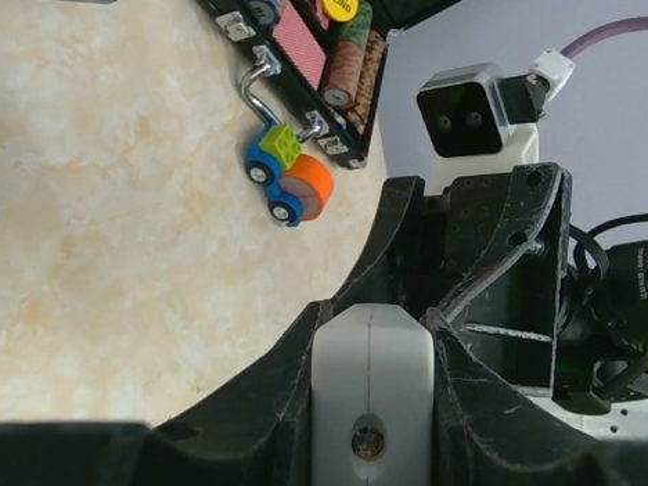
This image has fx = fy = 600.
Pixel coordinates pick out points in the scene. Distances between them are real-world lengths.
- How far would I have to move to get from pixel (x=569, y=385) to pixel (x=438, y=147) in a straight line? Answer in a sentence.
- Pixel (x=569, y=385) and pixel (x=438, y=147) are 6.7 in apart.
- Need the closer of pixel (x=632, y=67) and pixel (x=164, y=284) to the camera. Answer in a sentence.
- Weighing pixel (x=632, y=67) against pixel (x=164, y=284) for camera distance, the nearer is pixel (x=164, y=284).
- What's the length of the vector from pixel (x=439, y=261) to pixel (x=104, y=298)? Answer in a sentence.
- The direct distance between pixel (x=439, y=261) and pixel (x=104, y=298) works out to 9.8 in.
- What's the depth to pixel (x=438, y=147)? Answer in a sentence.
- The depth of pixel (x=438, y=147) is 12.6 in.
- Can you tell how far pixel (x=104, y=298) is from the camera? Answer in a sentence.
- The distance from the camera to pixel (x=104, y=298) comes out to 17.0 in.
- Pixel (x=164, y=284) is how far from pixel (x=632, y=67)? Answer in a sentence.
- Taking depth into account, pixel (x=632, y=67) and pixel (x=164, y=284) are 23.8 in apart.
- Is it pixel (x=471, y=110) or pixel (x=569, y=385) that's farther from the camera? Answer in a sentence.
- In this photo, of pixel (x=471, y=110) and pixel (x=569, y=385), the more distant one is pixel (x=569, y=385).
